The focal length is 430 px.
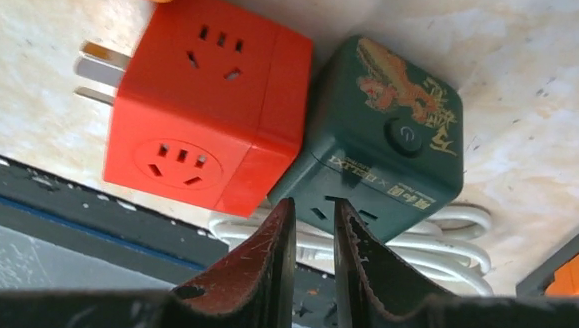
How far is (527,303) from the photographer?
0.109 feet

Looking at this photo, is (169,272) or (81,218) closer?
(81,218)

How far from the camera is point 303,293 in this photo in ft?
1.25

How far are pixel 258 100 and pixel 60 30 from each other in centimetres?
12.4

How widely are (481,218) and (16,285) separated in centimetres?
56.4

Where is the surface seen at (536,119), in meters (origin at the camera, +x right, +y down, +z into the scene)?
(0.106, -0.019, 0.177)

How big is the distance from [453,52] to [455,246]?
0.377 ft

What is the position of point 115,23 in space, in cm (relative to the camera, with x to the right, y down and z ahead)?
(-7.7, -6.3, 19.7)

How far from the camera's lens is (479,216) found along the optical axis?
0.23 m

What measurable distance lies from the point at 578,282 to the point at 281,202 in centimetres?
18.7

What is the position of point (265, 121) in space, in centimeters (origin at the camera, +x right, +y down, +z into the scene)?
(-0.7, -1.4, 14.1)

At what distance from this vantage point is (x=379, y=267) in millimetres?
87

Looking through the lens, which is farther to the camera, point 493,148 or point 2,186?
point 2,186

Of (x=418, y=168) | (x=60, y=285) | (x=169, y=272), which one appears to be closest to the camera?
(x=418, y=168)

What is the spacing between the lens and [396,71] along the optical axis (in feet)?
0.52

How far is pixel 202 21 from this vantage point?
152 mm

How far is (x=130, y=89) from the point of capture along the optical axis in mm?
130

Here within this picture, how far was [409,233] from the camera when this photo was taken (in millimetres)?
240

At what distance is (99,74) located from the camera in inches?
5.99

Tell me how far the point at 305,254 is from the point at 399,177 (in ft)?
0.51

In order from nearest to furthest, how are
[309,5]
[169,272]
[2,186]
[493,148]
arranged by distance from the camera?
[309,5] < [493,148] < [2,186] < [169,272]

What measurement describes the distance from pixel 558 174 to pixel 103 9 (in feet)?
0.73

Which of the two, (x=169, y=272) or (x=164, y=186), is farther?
(x=169, y=272)
